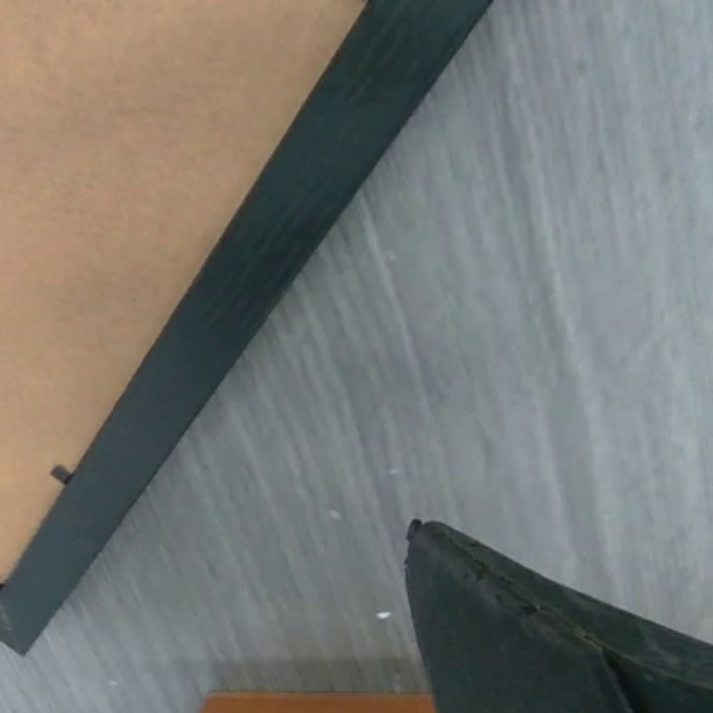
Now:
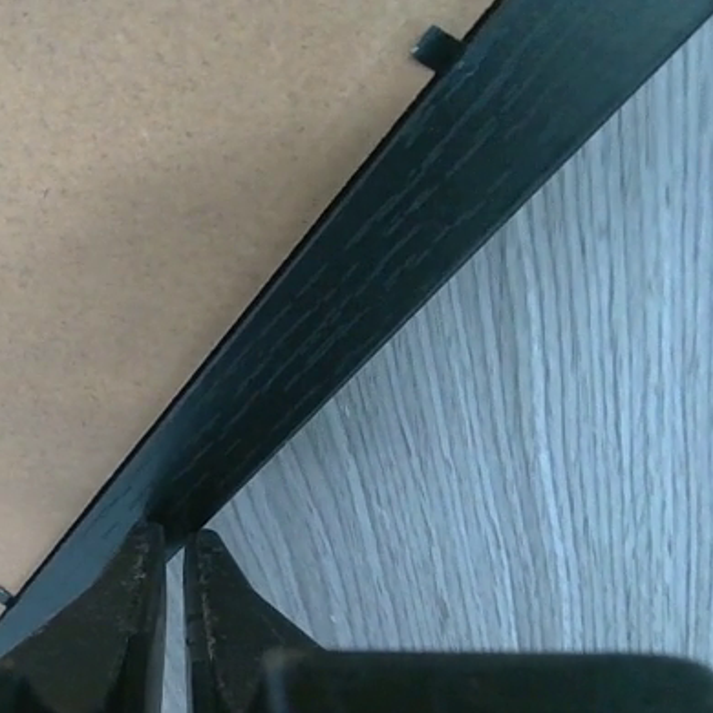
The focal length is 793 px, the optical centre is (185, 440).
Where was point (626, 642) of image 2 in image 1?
[651, 459]
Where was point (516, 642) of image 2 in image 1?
[556, 473]
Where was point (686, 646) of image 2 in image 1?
[704, 456]
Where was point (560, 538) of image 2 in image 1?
[581, 356]
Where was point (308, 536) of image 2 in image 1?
[367, 384]
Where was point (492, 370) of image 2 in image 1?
[507, 200]
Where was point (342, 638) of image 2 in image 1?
[403, 489]
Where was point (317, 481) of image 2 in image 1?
[372, 327]
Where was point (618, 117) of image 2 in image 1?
out of view
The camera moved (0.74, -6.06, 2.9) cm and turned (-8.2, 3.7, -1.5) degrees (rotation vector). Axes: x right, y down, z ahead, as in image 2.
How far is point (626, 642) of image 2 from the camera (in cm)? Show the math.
In image 1: (651, 459)
Lens distortion: small
Without the rotation = (651, 459) rotated by (8.2, -3.7, 1.5) degrees = (588, 358)
Parallax in y = 358 - 642 = -284 px
Pixels from centre = 358 - 440 = -82 px
Depth = (focal length * move down - pixels from centre * move ahead) / parallax = (793 * (-6.06) - (-82) * 2.9) / (-284) = (-4805.58 - (-237.8)) / (-284) = -4567.78 / (-284) = 16.1 cm
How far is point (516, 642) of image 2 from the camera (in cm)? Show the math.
In image 1: (556, 473)
Lens distortion: small
Without the rotation = (556, 473) rotated by (8.2, -3.7, 1.5) degrees = (497, 369)
Parallax in y = 369 - 642 = -273 px
Pixels from centre = 369 - 440 = -71 px
Depth = (focal length * move down - pixels from centre * move ahead) / parallax = (793 * (-6.06) - (-71) * 2.9) / (-273) = (-4805.58 - (-205.9)) / (-273) = -4599.68 / (-273) = 16.8 cm
